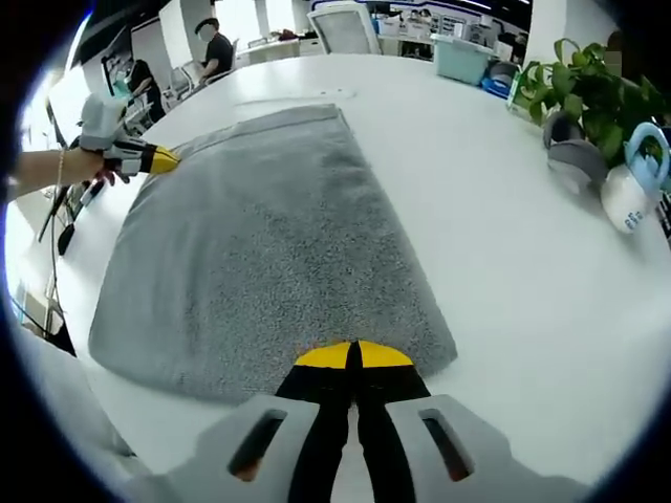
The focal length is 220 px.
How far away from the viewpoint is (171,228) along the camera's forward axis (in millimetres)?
171

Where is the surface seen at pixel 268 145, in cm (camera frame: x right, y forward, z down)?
(-9.1, 22.8, -11.5)

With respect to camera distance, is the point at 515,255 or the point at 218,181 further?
the point at 218,181

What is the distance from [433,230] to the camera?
6.39 inches

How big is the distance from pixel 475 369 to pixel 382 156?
206mm

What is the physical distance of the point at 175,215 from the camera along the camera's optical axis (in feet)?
0.595

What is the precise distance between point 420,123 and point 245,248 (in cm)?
27.1

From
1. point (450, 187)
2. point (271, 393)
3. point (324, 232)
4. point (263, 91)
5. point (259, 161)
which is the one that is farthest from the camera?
point (263, 91)

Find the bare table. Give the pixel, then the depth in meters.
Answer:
(503, 263), 0.143 meters

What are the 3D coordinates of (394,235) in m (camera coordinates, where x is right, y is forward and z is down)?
(0.033, 0.151, -0.006)

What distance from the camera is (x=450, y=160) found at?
0.213 meters

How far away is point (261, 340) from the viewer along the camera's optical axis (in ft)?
0.371

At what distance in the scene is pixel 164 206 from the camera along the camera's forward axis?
0.192m

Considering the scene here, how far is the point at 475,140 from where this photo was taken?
24.1 cm

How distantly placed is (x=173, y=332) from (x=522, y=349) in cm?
24.4

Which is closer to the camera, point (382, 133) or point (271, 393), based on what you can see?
point (271, 393)

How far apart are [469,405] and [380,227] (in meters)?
0.135

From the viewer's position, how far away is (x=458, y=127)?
261 mm

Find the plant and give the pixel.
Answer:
(587, 88)

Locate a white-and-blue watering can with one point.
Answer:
(629,189)
